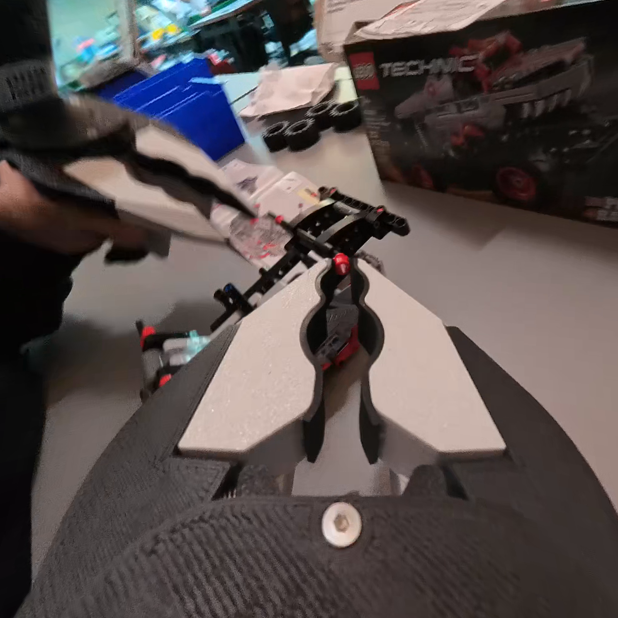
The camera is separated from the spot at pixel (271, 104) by 61.6 centimetres.
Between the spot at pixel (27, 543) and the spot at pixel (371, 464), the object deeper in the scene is the spot at pixel (27, 543).
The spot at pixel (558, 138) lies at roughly 20.5 centimetres from the camera.
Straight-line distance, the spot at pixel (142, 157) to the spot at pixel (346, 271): 17.9 centimetres.
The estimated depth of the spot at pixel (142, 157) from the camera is 23.2 centimetres.
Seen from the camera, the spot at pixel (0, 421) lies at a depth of 30.6 centimetres.
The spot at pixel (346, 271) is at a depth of 14.1 centimetres.
